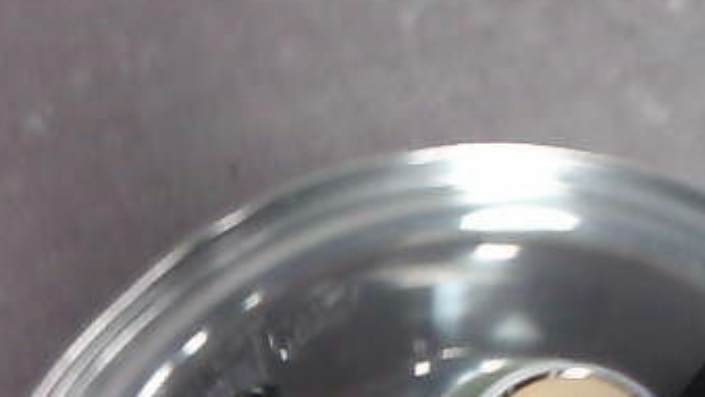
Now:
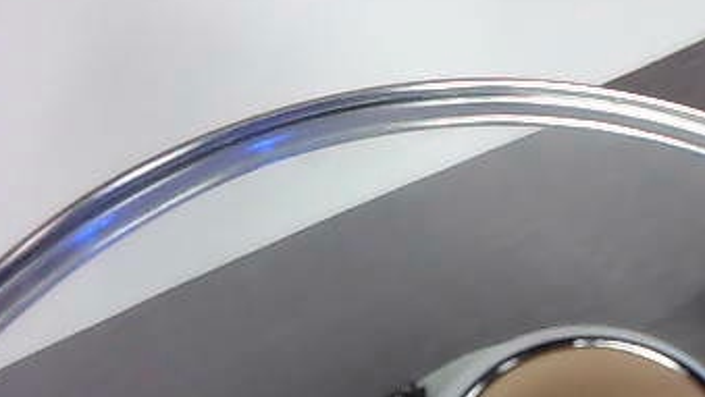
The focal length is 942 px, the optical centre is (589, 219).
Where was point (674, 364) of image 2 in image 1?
moved
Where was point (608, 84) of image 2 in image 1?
out of view
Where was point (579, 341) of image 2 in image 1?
moved
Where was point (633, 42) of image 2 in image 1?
out of view
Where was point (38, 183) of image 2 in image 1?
out of view
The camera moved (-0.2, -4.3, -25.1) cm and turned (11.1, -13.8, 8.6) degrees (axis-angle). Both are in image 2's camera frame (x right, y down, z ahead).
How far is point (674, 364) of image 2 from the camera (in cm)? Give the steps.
Match in image 1: it moved, so can't triangulate
Depth ≈ 10.5 cm
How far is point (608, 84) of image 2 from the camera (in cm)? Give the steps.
Match in image 1: out of view, so can't triangulate
Depth ≈ 97.8 cm
